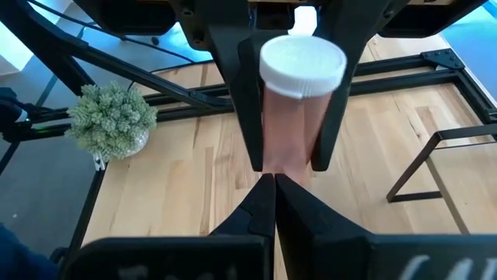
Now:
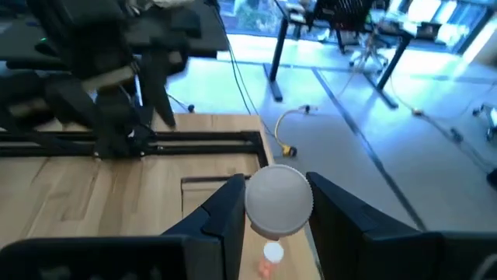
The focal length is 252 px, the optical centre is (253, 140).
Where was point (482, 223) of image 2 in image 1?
out of view
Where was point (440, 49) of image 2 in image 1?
out of view
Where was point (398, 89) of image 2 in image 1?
out of view
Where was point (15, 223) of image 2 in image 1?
[194, 192]
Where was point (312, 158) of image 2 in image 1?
hidden
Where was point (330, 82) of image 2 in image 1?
out of view
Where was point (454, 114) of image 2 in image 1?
out of view
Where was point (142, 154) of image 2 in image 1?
hidden
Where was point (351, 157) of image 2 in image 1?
out of view
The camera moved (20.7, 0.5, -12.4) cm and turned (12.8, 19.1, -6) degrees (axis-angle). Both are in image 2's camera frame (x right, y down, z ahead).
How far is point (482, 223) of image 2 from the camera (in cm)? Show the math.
In image 1: out of view, so can't triangulate
Estimated depth ≈ 178.9 cm
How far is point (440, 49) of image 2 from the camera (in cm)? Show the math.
In image 1: out of view, so can't triangulate
Estimated depth ≈ 440.3 cm
